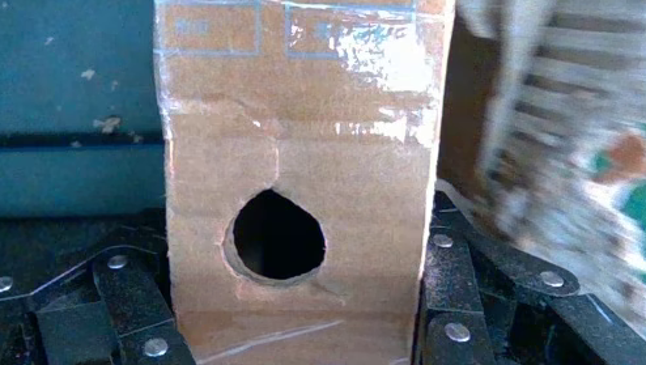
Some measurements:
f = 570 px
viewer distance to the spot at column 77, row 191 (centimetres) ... 31
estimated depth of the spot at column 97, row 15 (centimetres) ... 29
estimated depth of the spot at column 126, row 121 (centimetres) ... 31
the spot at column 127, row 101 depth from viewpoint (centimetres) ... 31
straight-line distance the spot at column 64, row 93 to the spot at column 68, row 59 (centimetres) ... 2
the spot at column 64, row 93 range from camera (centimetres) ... 30
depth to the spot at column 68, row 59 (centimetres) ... 30
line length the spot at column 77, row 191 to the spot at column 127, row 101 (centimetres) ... 6
